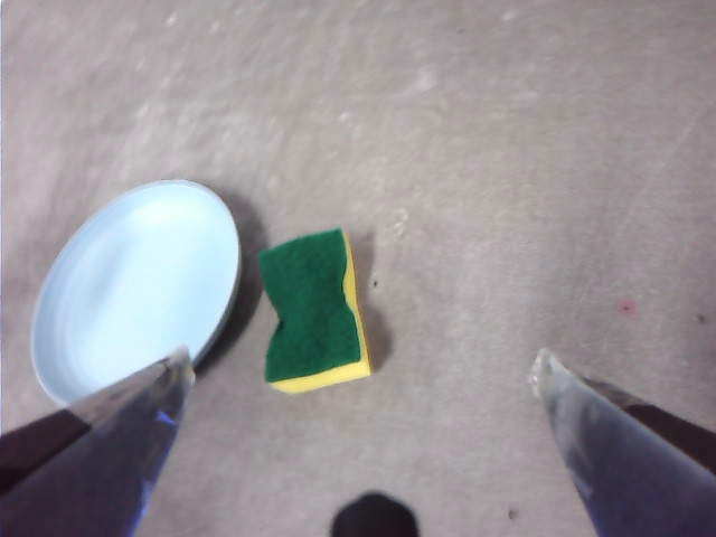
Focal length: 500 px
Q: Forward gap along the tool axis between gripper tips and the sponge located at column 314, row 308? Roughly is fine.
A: 18 cm
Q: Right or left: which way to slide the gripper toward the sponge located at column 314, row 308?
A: Left
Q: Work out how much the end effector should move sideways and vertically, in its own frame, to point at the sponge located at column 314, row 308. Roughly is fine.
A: 3 cm left, 7 cm down
